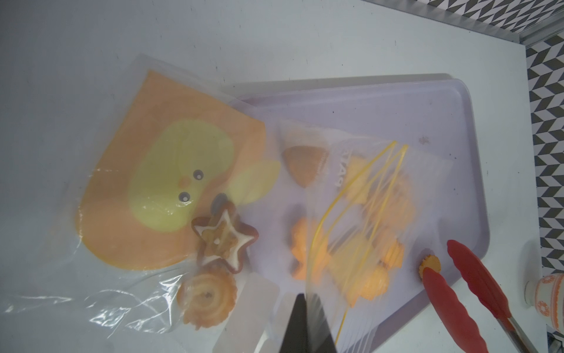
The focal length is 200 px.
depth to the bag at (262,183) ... 184 mm.
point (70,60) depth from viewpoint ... 133 mm.
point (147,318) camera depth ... 146 mm.
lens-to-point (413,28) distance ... 292 mm.
